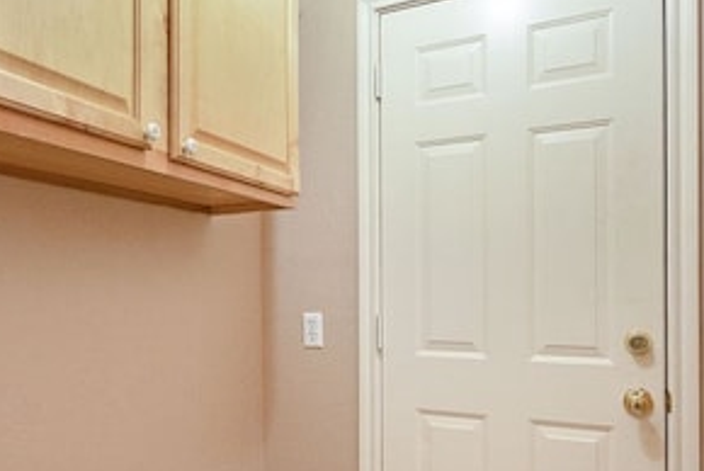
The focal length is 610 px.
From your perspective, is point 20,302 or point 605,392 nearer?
point 20,302

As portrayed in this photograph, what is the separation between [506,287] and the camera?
1.86m

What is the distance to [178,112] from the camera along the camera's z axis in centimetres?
126

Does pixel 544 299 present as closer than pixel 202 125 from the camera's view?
No

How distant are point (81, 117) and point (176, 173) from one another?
27 centimetres

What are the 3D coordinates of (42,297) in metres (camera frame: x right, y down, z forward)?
(-0.73, 0.15, 1.35)

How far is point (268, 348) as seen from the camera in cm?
216

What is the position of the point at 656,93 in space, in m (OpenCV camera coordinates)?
(0.80, -0.37, 1.75)

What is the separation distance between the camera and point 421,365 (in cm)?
194

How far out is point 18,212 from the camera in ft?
4.29

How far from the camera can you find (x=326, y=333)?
208 cm

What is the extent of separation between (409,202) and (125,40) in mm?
1082

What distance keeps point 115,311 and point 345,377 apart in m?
0.83

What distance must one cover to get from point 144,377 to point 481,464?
105cm

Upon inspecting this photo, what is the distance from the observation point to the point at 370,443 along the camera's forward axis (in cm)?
198

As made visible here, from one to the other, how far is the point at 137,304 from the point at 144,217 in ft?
0.81

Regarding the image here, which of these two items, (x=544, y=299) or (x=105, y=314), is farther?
(x=544, y=299)

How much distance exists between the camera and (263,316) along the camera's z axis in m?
2.17

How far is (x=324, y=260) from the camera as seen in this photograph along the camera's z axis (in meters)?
2.11

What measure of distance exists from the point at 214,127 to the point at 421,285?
89cm

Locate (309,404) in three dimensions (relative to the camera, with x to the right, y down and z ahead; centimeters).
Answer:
(-16, 60, 208)
